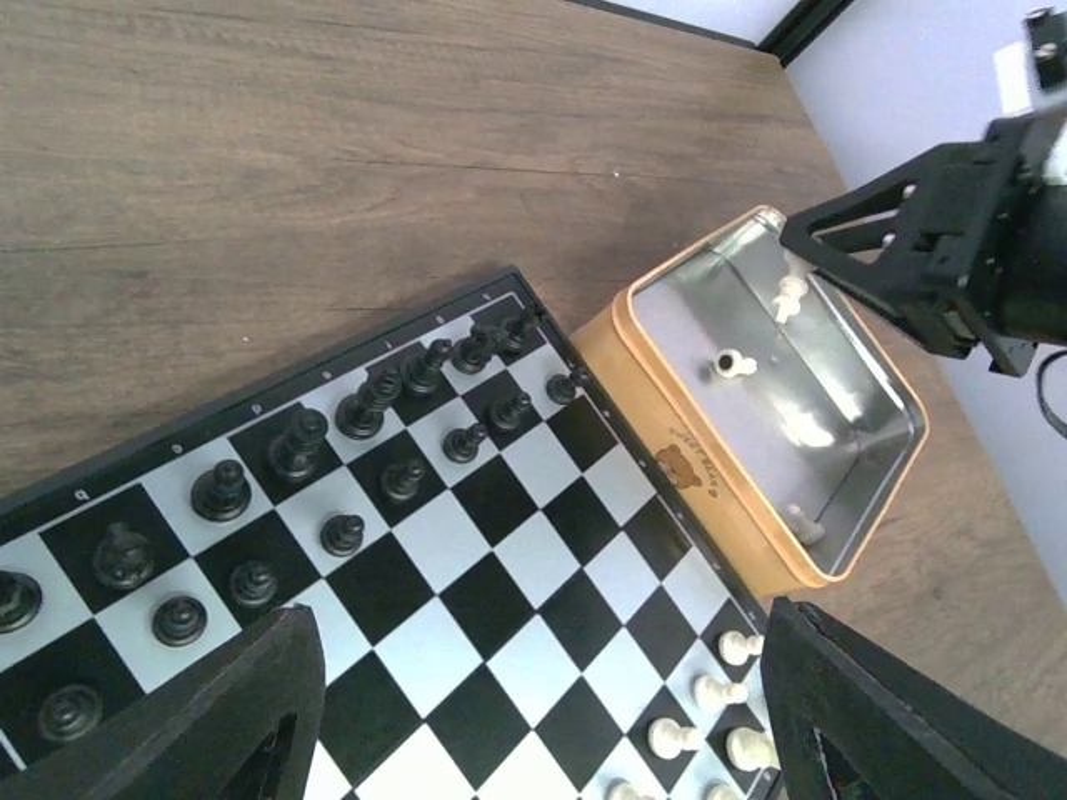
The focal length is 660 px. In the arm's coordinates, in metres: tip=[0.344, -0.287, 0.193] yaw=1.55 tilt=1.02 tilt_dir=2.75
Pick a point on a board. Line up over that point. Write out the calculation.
Board: pixel (546, 565)
Spot straight below the gripper: (293, 703)
Error right in the image ≈ 0.095 m
Error up in the image ≈ 0.058 m
Image right, in the arm's axes = (cos(yaw), sin(yaw)) = (cos(1.55), sin(1.55)) = (0.021, 1.000)
Image up, in the arm's axes = (-sin(yaw), cos(yaw)) = (-1.000, 0.021)
Move = error right × image right + error up × image up = 0.095 × (0.021, 1.000) + 0.058 × (-1.000, 0.021) = (-0.056, 0.096) m
New position = tip + move = (0.344, -0.287) + (-0.056, 0.096) = (0.288, -0.191) m
Length of the move = √((-0.056)² + 0.096²) = 0.111 m
Lined up already (within 0.02 m)? 0.111 ≥ 0.02, so no
